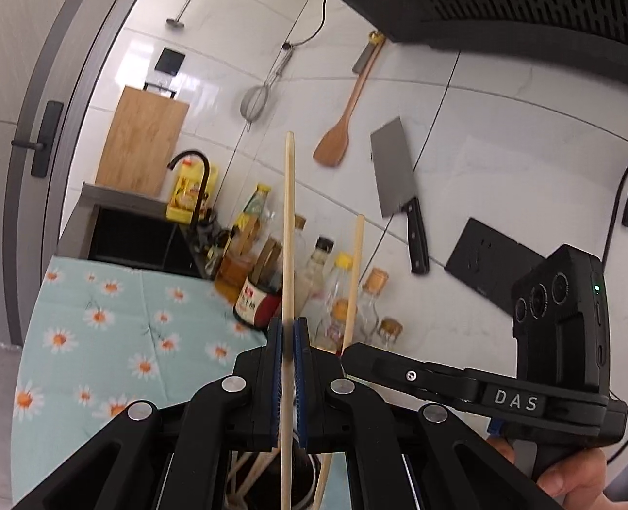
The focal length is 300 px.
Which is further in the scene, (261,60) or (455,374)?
(261,60)

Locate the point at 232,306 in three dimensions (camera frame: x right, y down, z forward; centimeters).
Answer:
(-19.0, 12.0, 67.5)

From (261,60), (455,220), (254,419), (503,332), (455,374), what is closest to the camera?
(254,419)

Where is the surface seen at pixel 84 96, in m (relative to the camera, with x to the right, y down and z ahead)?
(-0.760, -0.542, 0.682)

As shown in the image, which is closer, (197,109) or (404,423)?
(404,423)

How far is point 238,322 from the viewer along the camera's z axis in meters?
0.629

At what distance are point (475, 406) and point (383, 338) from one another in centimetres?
33.6

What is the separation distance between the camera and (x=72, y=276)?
0.459 m

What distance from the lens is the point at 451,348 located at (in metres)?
0.395

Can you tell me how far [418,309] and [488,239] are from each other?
0.508ft

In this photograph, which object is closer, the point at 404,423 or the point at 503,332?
the point at 404,423

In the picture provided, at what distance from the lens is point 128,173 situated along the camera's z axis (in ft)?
2.893

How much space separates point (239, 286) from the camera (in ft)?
2.259

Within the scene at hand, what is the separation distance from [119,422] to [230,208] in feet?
3.339

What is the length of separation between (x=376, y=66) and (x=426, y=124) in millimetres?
236

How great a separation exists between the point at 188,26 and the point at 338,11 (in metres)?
0.519

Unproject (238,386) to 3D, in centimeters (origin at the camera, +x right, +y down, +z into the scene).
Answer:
(-2.1, 3.7, 7.7)

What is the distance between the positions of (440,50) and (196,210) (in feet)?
2.859

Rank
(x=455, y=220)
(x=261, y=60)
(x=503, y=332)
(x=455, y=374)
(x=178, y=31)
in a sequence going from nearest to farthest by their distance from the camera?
1. (x=455, y=374)
2. (x=503, y=332)
3. (x=455, y=220)
4. (x=178, y=31)
5. (x=261, y=60)

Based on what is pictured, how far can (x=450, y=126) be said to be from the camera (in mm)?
442

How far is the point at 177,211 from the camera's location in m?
1.003

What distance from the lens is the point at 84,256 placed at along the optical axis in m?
0.541

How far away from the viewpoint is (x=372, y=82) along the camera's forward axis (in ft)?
1.939
